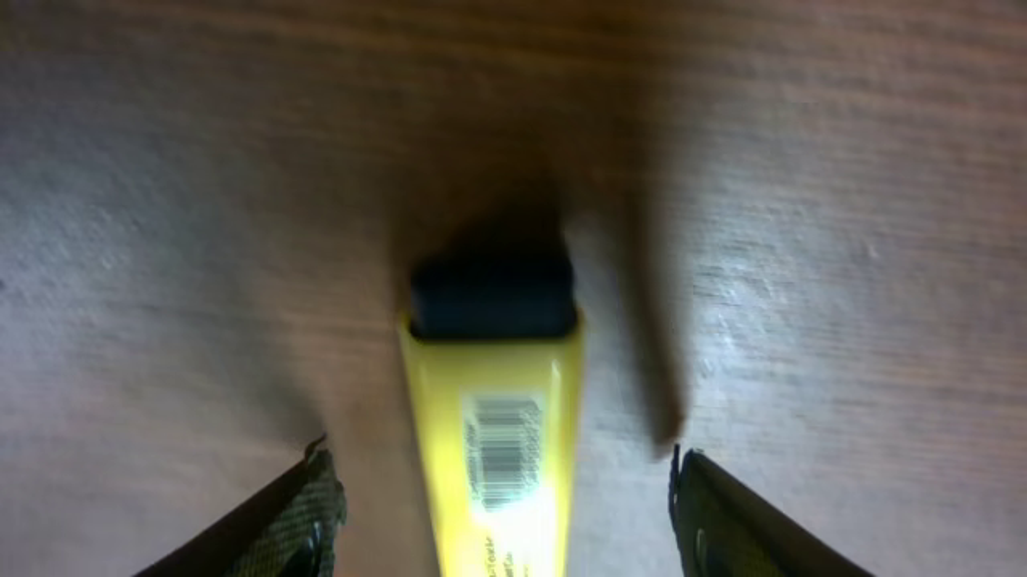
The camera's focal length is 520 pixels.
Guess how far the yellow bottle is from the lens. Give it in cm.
7.6 cm
